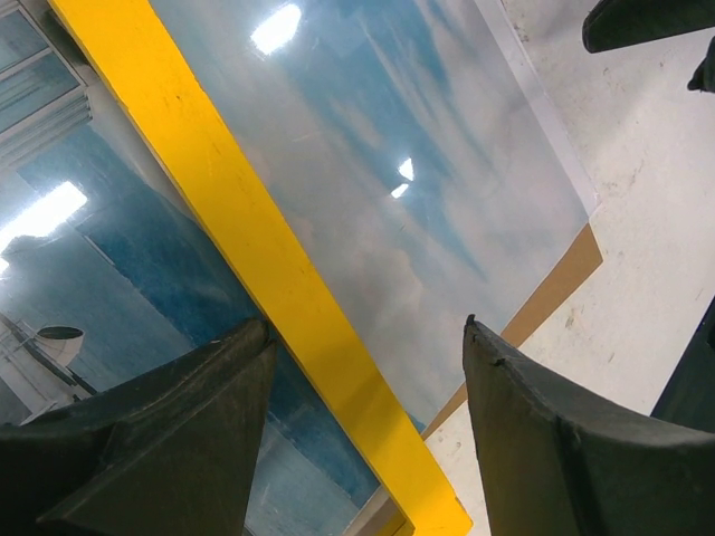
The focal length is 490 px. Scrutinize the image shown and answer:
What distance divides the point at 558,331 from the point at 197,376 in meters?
0.197

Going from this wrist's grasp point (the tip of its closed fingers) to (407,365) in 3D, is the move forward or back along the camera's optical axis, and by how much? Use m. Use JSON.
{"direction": "forward", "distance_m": 0.045}

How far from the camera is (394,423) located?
0.167m

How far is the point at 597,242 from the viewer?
254mm

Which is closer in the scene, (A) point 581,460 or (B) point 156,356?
(A) point 581,460

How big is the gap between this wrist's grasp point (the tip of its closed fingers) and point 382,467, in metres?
0.053

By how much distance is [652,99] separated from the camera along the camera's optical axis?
10.84 inches

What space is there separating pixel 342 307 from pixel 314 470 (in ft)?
0.194

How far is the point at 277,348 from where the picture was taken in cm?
16.2

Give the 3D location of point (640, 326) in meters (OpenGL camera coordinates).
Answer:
(0.167, -0.035, -0.275)

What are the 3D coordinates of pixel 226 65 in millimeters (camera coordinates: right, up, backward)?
(-42, 65, -159)

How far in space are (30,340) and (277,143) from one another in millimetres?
93

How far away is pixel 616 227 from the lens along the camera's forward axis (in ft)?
0.857

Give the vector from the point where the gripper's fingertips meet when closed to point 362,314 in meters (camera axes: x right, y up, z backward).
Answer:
(0.000, 0.001, -0.035)

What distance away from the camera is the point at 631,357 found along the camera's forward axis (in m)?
0.272

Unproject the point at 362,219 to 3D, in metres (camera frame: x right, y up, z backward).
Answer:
(0.002, 0.018, -0.183)

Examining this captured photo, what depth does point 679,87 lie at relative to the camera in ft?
0.946

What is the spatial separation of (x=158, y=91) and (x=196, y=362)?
0.242 feet

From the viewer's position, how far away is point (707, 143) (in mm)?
305

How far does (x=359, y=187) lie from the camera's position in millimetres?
182

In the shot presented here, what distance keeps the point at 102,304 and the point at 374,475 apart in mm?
104

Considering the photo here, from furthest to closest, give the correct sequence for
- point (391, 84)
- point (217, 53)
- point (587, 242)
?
point (587, 242) → point (391, 84) → point (217, 53)

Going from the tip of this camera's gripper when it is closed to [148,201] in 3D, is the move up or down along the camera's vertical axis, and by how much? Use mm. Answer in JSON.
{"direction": "up", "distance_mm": 38}

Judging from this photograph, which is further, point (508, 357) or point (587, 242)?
point (587, 242)

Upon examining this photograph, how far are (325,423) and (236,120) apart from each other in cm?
10.9

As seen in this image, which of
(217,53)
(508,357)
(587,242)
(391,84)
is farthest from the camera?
(587,242)

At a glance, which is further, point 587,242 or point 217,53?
point 587,242
